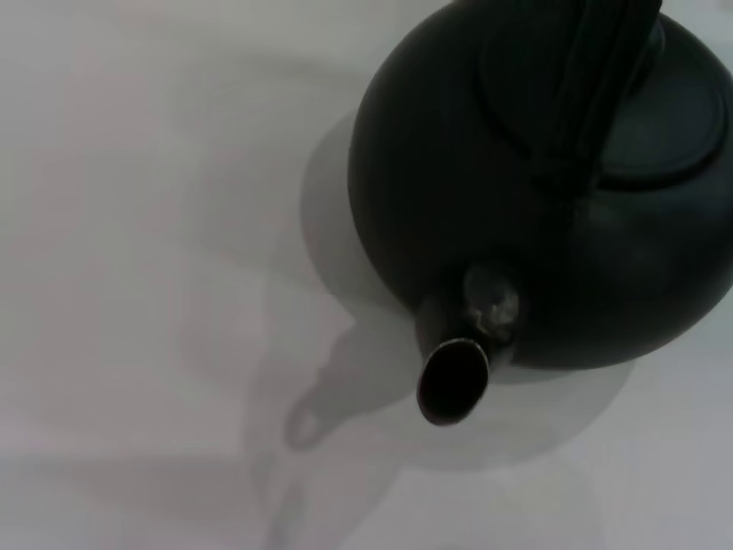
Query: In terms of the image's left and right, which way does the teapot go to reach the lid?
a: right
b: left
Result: a
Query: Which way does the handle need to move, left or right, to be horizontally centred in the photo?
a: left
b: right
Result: a
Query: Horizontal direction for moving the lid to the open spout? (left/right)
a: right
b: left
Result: b
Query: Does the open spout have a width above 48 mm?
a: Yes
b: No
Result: b
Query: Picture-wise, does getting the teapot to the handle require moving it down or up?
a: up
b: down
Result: a
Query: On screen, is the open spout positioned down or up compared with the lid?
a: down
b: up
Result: a
